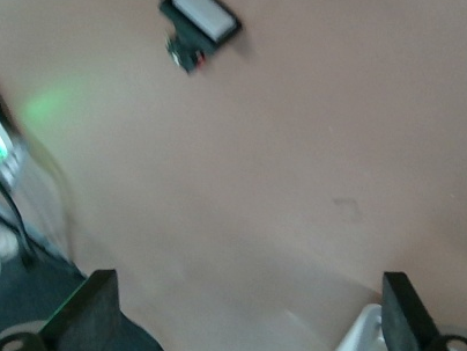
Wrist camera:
1. How big is the sideways gap from the hand to the white cap near column 200, row 22, and which way, in millimetres? Reply in plain English.
About 41 mm left.
